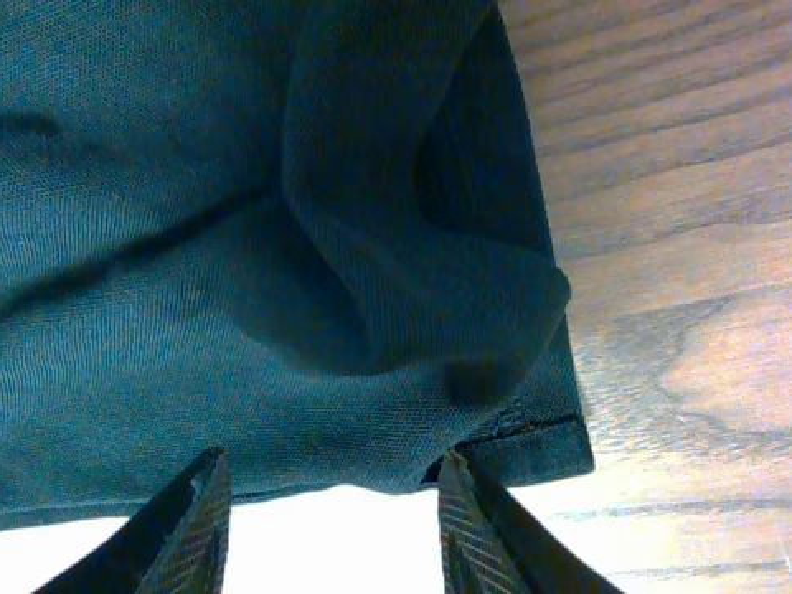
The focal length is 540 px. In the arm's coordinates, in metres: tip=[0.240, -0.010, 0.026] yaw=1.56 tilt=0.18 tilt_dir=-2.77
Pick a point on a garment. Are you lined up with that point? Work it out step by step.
Garment: pixel (180, 230)
Spot straight below the gripper: (344, 406)
Error right in the picture ≈ -0.038 m
Error up in the picture ≈ 0.041 m
Picture right, in the arm's axes = (cos(yaw), sin(yaw)) = (cos(1.56), sin(1.56)) = (0.011, 1.000)
Picture up, in the arm's axes = (-sin(yaw), cos(yaw)) = (-1.000, 0.011)
Move = error right × picture right + error up × picture up = -0.038 × (0.011, 1.000) + 0.041 × (-1.000, 0.011) = (-0.041, -0.038) m
Goal = tip + move = (0.240, -0.010) + (-0.041, -0.038) = (0.199, -0.048) m
Length of the move = √((-0.041)² + (-0.038)²) = 0.056 m
Lined up (within 0.02 m)? 0.056 ≥ 0.02, so no
